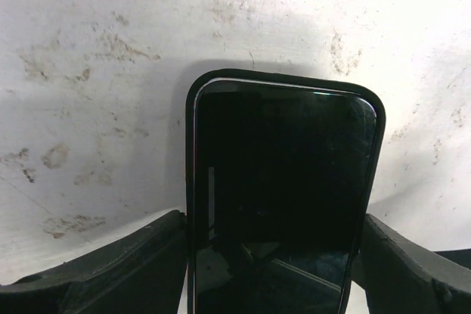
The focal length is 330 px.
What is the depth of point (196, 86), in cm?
11.7
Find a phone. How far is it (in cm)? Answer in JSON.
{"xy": [284, 132], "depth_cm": 12.2}
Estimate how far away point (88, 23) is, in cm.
10.6
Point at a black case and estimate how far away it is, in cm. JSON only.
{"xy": [345, 87], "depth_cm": 12.1}
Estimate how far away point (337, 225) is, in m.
0.139
